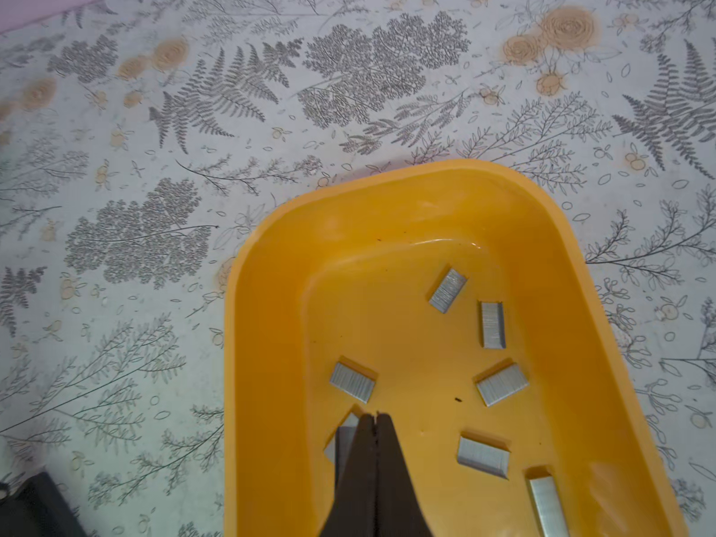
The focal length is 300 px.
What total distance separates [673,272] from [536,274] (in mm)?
102

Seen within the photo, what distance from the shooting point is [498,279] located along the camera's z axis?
186 mm

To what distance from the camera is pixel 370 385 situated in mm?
185

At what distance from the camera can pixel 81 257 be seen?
0.857 ft

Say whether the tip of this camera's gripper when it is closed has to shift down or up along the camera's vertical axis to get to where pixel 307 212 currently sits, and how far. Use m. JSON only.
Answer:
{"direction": "up", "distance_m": 0.076}

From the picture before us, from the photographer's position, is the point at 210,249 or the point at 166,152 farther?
the point at 166,152

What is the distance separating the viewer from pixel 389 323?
0.644 ft

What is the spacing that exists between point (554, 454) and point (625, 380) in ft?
0.240

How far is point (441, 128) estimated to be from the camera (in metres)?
0.229

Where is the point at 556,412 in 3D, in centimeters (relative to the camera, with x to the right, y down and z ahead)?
(10.8, 7.3, 15.8)

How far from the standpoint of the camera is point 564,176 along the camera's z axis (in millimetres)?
200

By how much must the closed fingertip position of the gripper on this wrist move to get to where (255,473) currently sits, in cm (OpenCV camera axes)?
(-5.0, 3.8, 4.5)

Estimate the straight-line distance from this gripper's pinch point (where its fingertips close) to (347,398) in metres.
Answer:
0.099

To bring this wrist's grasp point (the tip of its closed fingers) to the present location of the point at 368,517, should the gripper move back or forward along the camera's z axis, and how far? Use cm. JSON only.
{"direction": "back", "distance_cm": 3.5}

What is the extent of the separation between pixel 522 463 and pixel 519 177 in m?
0.143

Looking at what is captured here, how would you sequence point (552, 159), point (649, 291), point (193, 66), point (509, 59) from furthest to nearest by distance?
point (193, 66)
point (509, 59)
point (552, 159)
point (649, 291)

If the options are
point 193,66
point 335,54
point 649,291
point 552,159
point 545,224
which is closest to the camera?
point 545,224

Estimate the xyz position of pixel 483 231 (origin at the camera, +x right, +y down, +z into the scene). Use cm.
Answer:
(7.7, -2.2, 18.0)

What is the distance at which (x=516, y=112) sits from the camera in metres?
0.220

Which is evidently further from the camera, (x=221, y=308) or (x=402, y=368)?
(x=221, y=308)

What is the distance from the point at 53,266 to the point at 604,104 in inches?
17.67

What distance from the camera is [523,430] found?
165 mm

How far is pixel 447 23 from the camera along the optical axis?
25.4 cm

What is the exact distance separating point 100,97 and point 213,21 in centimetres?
13.2

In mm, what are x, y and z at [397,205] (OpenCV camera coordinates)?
(23, -34, 168)

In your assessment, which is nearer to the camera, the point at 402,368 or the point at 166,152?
the point at 402,368

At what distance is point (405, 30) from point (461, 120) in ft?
0.341
